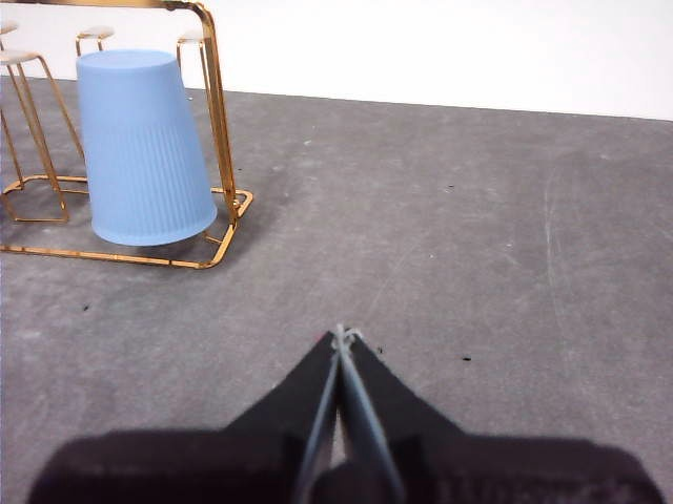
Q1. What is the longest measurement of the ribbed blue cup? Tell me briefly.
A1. Lengthwise, the ribbed blue cup comes in at around 4.6 inches.

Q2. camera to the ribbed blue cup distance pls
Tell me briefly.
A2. The ribbed blue cup appears at a camera distance of 11.6 inches.

